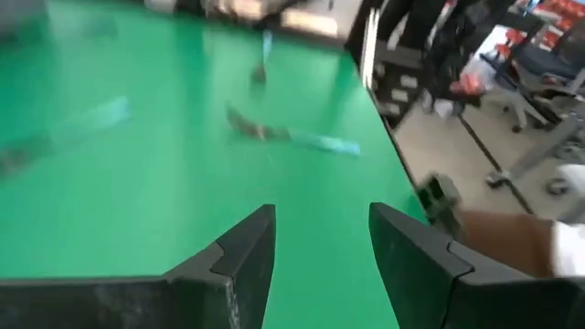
Q1. Order the spot at (42, 174) and the spot at (374, 83) by distance to the camera: which is closest?
A1. The spot at (42, 174)

Q2. Of the two, the spot at (129, 158) and the spot at (265, 124), which is closest to the camera?
A2. The spot at (129, 158)

Q3. The spot at (347, 273) closer than the spot at (447, 131)?
A3. Yes

Q4. Please determine how far apart the spot at (265, 124) and the spot at (129, 158) are.
A4. 7.3 inches

Q5. Camera-to-spot at (123, 152) range?
A5. 13.2 inches

